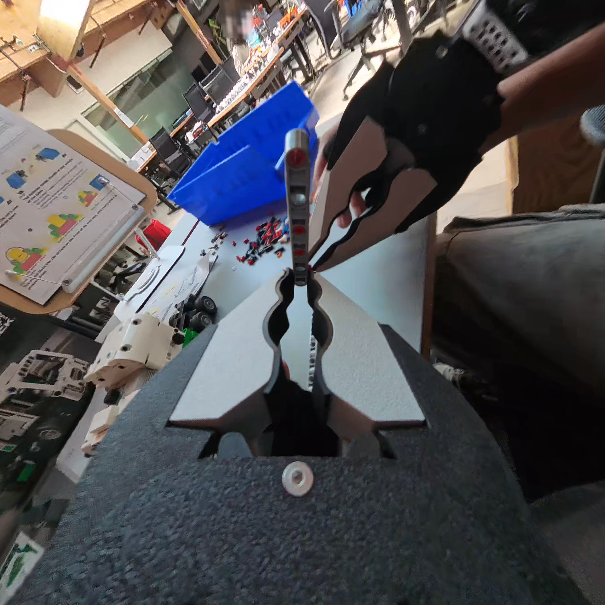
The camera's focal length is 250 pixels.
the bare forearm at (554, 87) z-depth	185 mm
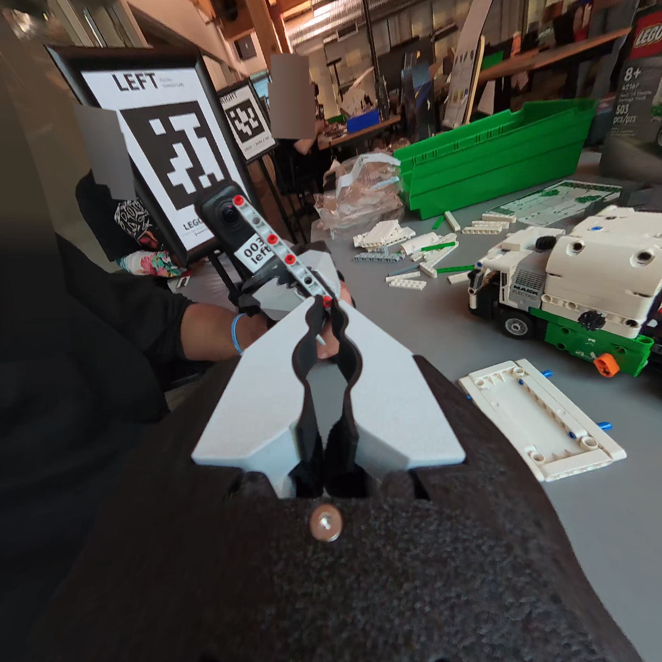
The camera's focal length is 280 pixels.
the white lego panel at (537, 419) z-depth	197 mm
